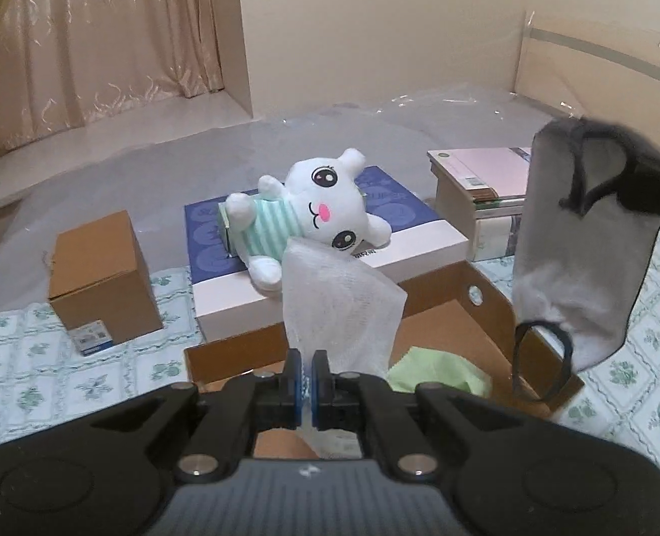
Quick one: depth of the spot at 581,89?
Maybe 113.9 cm.
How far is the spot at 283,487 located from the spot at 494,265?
I'd say 53.3 cm.
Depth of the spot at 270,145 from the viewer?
Approximately 90.3 cm.
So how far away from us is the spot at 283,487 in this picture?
Around 5.4 cm.
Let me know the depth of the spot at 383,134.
The spot at 383,134 sits about 94.1 cm away.
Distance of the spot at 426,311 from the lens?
45.4 cm or so.
